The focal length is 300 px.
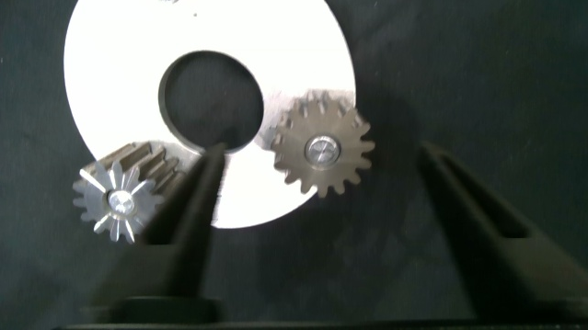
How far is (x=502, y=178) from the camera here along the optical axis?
0.16 m

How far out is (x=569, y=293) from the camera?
6.5cm

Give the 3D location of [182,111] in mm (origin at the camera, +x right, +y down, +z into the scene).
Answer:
(-57, -27, 152)

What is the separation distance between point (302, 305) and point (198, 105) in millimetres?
145

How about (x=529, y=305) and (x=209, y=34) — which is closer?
(x=529, y=305)

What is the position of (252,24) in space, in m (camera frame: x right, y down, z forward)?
(-0.018, -0.062, 0.131)

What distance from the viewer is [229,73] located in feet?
0.48

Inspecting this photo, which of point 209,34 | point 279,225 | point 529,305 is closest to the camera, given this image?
point 529,305

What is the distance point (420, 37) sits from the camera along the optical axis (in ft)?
0.45

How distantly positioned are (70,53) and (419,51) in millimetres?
161

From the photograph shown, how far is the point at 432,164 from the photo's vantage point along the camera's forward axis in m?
0.11

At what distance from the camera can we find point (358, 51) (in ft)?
0.46

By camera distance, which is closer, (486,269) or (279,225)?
(486,269)

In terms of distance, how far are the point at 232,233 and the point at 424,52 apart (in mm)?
142

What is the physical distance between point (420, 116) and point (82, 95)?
0.544 ft

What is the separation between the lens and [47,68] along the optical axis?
147 mm

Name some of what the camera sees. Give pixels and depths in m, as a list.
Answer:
- planetary gear (323, 150): 0.127 m

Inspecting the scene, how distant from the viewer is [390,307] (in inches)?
7.84
